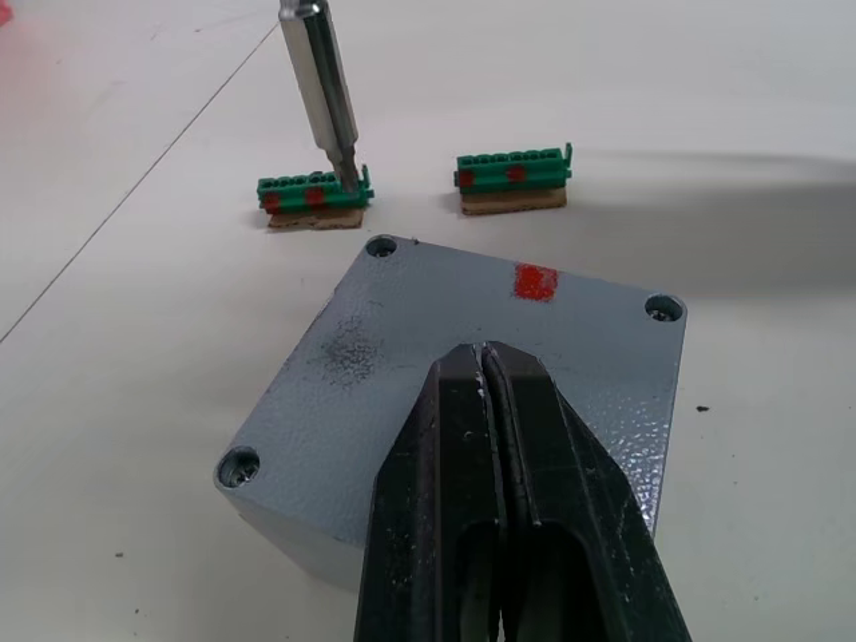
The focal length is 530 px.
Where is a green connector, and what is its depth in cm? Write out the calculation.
Position in the image: (539, 167)
Endpoints: (455, 178), (568, 165)
Apparent span = sqrt((568 - 455)^2 + (178 - 165)^2) = 114 px
True span: about 4.7 cm
Depth = focal length * true span / apparent span = 530 * 4.7 / 114 = 21.9 cm
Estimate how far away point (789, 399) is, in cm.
15.6
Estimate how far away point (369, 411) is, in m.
0.103
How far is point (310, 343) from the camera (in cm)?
11.5
